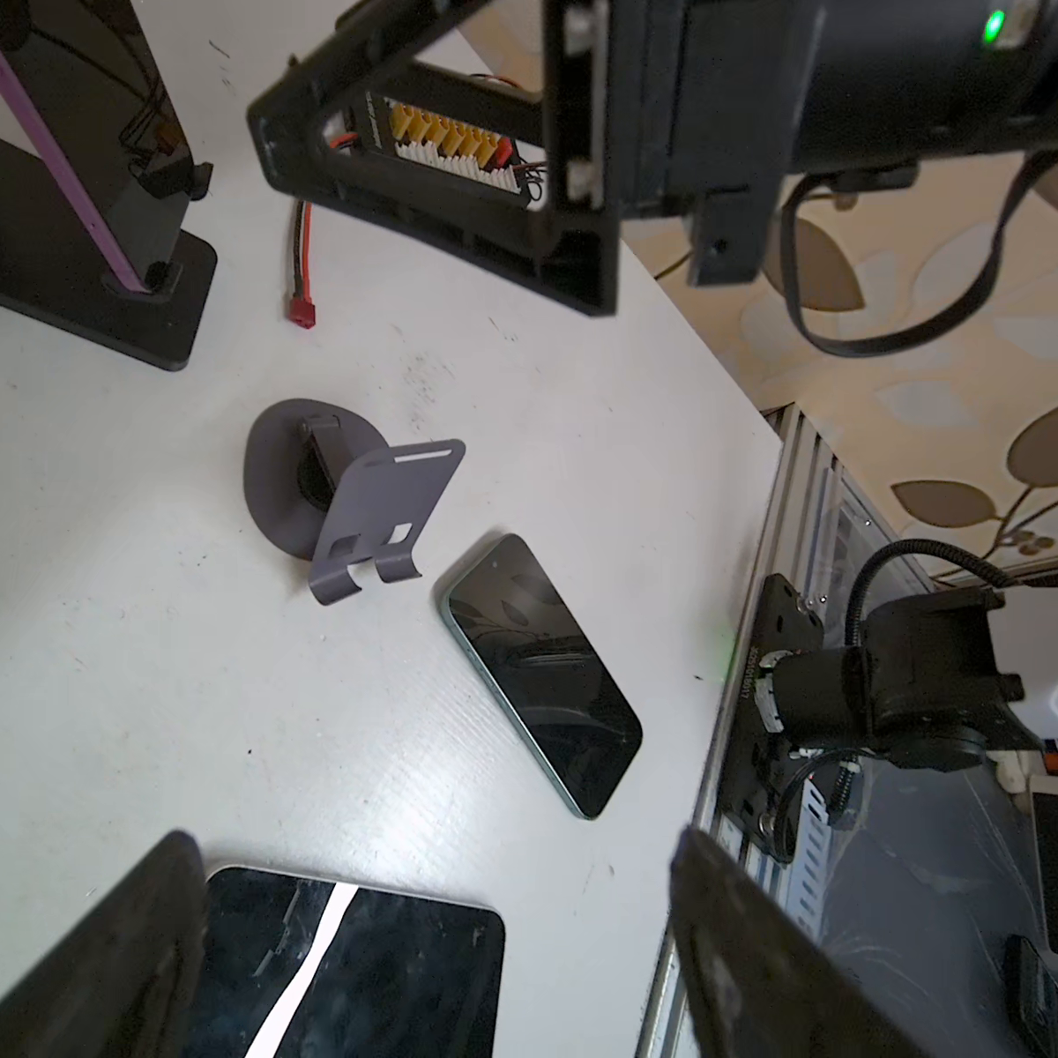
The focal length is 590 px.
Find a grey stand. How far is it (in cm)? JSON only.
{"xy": [339, 494], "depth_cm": 23.1}
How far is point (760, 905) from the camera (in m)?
0.075
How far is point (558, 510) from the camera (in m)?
0.386
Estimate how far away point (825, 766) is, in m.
0.416
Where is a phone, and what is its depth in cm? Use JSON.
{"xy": [510, 619], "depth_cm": 33.1}
